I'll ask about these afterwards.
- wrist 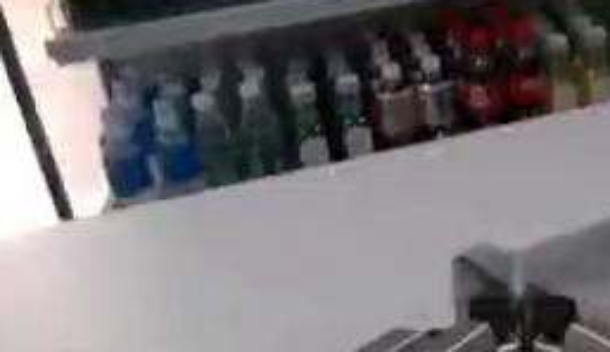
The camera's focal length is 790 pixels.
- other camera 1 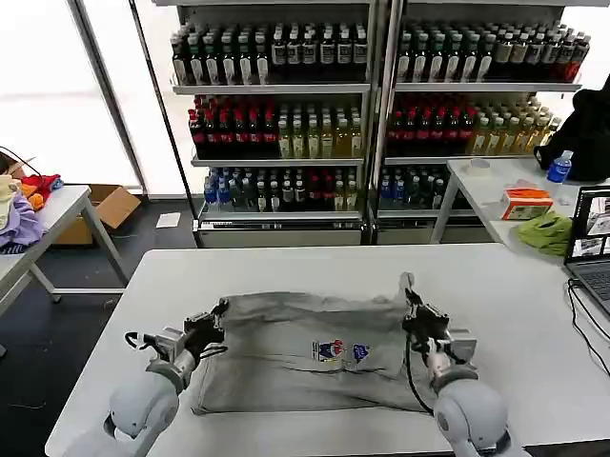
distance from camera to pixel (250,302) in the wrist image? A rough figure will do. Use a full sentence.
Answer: Relative to the camera, pixel (250,302) in the wrist image sits at a depth of 0.39m.
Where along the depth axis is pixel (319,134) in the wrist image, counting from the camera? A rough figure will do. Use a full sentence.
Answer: From where the picture was taken, pixel (319,134) in the wrist image is about 1.31m away.
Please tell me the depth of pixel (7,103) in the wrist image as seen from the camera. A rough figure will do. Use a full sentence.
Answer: Looking through the camera, pixel (7,103) in the wrist image is about 1.92m away.
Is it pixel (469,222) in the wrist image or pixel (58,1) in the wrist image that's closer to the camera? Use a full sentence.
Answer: Between pixel (58,1) in the wrist image and pixel (469,222) in the wrist image, the nearer to the camera turns out to be pixel (469,222) in the wrist image.
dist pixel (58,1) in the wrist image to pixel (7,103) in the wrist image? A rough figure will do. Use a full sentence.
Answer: Going straight from pixel (58,1) in the wrist image to pixel (7,103) in the wrist image covers 0.72m.
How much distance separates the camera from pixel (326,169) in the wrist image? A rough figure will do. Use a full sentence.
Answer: The distance from the camera to pixel (326,169) in the wrist image is 0.50m.
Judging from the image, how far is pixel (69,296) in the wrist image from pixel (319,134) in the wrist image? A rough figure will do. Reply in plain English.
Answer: Straight-line distance, pixel (69,296) in the wrist image to pixel (319,134) in the wrist image: 0.89m.
